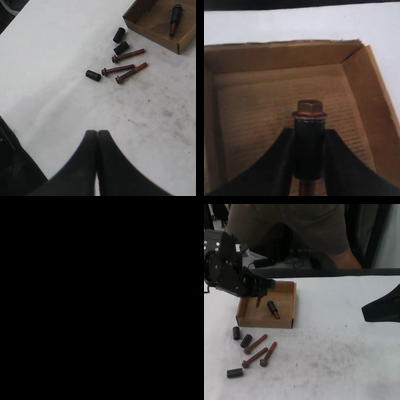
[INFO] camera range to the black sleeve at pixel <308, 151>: 10.9 centimetres
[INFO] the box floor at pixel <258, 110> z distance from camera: 18.0 centimetres
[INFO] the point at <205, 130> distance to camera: 14.0 centimetres
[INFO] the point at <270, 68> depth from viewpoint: 19.1 centimetres
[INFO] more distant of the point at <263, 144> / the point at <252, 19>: The point at <252, 19>
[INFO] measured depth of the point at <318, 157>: 11.1 centimetres
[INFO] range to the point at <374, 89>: 18.4 centimetres
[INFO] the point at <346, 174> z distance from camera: 7.3 centimetres
